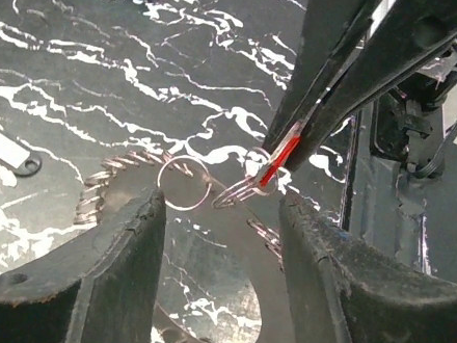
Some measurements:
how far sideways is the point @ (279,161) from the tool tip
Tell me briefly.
Just about 20 millimeters right.
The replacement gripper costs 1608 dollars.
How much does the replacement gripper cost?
1608 dollars
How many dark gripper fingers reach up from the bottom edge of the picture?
There are two gripper fingers at the bottom edge.
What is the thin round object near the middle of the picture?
A thin metal ring
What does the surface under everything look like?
Dark marble with white veins
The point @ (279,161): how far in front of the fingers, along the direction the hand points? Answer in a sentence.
I'd say 10 millimeters.
